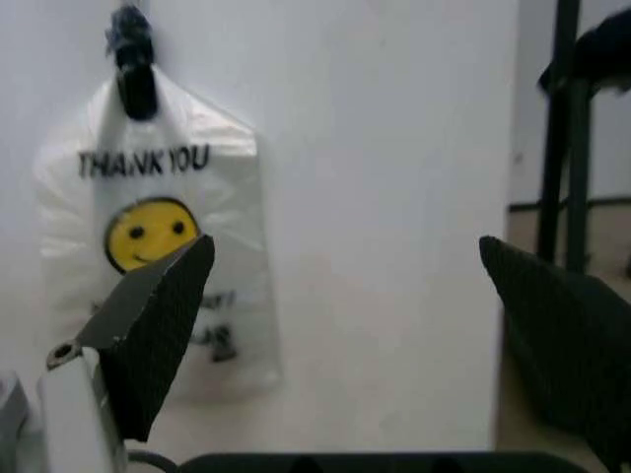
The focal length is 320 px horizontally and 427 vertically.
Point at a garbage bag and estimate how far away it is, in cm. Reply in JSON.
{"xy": [158, 228], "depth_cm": 43.9}
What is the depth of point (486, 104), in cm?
45.3
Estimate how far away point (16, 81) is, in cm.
42.0
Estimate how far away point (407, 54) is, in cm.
43.8
